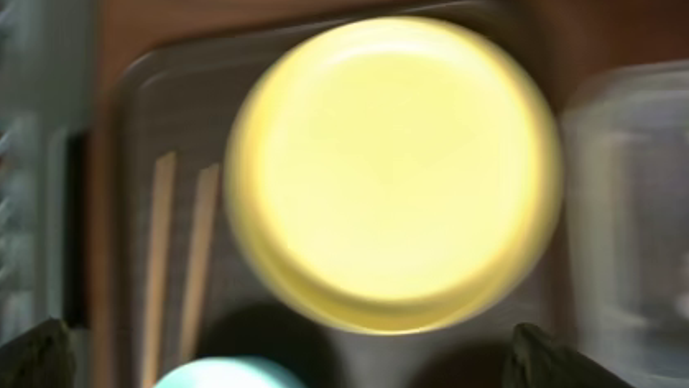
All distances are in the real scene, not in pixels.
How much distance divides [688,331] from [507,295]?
87 millimetres

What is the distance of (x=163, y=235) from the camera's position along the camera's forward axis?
1.213 feet

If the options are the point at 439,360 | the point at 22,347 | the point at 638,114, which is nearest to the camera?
the point at 22,347

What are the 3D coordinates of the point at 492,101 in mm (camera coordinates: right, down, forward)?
(83, -53, 313)

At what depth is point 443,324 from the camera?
31.0cm

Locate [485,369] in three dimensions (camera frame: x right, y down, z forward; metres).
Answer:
(0.080, 0.101, 0.322)

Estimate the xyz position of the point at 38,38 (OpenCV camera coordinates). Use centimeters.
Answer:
(-21.3, -10.8, 34.5)

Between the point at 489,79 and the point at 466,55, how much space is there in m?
0.019

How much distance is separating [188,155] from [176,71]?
0.061 metres

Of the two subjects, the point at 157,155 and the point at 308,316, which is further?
the point at 157,155

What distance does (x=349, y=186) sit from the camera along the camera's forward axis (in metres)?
0.339

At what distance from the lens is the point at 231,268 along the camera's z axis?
0.358 meters

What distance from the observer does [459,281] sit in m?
0.322

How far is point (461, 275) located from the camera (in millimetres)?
322

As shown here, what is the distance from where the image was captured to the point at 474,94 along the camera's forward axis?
318 millimetres

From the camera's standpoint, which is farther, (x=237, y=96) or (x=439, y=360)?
(x=237, y=96)

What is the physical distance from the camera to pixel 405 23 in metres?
0.314

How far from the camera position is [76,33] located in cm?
37.8

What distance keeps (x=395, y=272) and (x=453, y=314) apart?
1.66 inches

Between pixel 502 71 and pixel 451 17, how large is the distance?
0.174 ft

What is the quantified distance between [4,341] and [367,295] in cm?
23.3

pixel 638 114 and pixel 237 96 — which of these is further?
pixel 237 96

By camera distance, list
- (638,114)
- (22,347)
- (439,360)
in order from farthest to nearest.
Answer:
(439,360)
(638,114)
(22,347)
